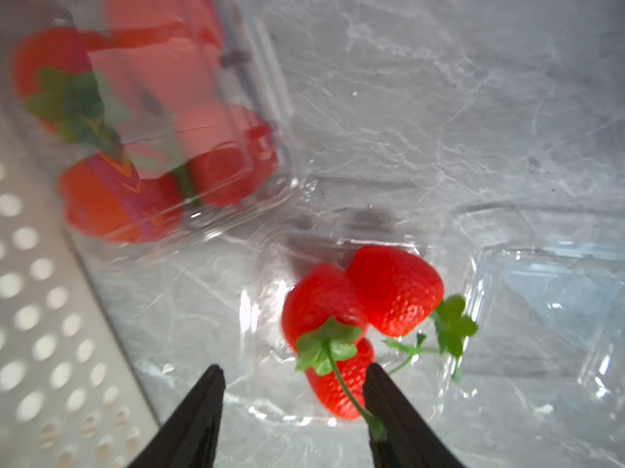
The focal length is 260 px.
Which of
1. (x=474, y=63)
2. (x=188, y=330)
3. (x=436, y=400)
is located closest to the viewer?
(x=474, y=63)

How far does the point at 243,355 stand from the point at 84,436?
82 millimetres

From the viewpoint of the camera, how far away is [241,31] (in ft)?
0.37

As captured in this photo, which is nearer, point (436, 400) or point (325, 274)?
point (325, 274)

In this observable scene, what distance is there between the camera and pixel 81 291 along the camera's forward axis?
136 mm

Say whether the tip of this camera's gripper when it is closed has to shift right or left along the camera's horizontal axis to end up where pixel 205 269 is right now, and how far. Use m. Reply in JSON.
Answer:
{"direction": "left", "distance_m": 0.054}

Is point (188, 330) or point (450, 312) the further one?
point (188, 330)

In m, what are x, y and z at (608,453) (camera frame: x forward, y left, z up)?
(0.199, -0.205, -0.144)

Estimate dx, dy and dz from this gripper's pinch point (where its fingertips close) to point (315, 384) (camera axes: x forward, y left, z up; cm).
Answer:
(4.0, -0.7, -2.3)

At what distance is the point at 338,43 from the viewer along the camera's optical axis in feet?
0.39

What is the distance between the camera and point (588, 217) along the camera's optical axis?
5.88 inches

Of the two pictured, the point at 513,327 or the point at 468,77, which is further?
the point at 513,327

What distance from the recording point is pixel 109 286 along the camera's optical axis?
0.14 m

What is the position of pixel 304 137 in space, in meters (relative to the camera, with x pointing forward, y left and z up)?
(0.128, 0.004, 0.044)

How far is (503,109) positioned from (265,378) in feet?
0.62

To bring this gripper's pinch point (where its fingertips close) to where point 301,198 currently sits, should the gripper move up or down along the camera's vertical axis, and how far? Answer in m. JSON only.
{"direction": "up", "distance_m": 0.066}

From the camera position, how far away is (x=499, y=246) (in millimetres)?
150

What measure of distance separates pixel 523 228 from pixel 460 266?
0.04 meters

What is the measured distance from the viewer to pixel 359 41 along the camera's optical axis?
118 millimetres

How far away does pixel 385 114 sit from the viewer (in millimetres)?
128

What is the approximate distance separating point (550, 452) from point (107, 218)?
0.996 feet

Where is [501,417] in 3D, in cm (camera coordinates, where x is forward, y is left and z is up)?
(18.5, -12.5, -11.5)

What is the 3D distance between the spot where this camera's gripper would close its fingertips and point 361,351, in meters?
0.05

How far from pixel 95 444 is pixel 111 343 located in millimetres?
46

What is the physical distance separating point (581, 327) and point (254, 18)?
24.0cm

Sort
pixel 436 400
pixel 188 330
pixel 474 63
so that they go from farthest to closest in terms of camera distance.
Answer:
pixel 436 400 → pixel 188 330 → pixel 474 63

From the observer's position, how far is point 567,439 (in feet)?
0.64
